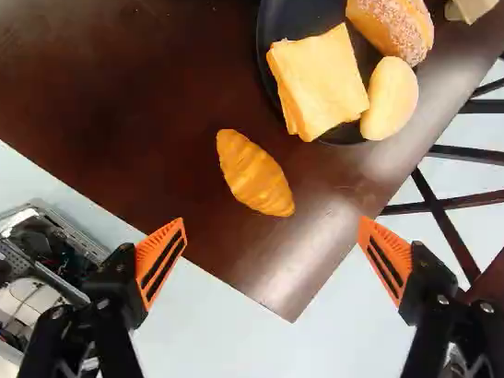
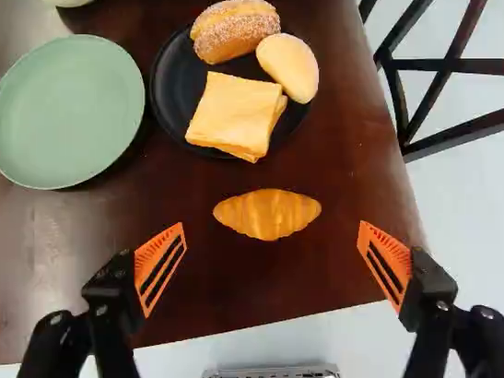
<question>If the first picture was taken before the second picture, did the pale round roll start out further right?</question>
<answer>yes</answer>
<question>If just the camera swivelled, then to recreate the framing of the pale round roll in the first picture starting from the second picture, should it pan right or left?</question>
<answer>left</answer>
